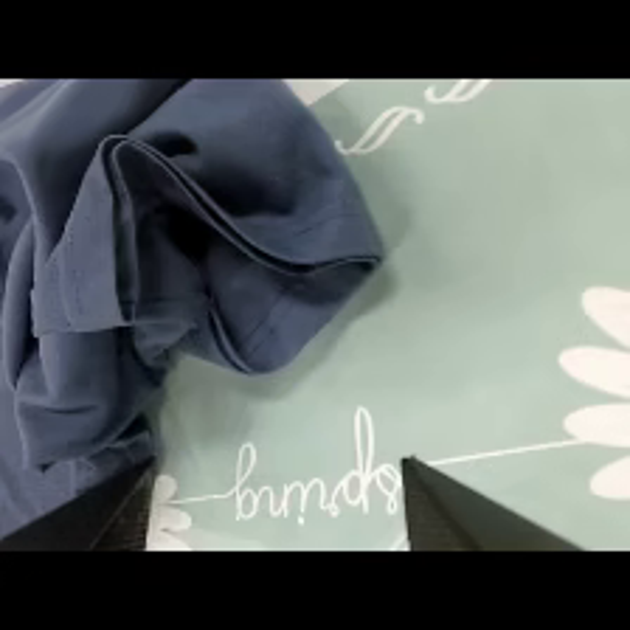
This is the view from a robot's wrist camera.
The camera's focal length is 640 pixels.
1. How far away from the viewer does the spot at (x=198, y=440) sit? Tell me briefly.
Looks like 318 mm.
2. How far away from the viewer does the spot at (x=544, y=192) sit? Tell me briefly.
Looks like 194 mm.
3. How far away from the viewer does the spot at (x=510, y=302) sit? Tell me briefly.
Looks like 210 mm.
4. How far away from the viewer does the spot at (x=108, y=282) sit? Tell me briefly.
Looks like 226 mm.
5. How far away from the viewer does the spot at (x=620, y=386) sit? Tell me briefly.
Looks like 198 mm.
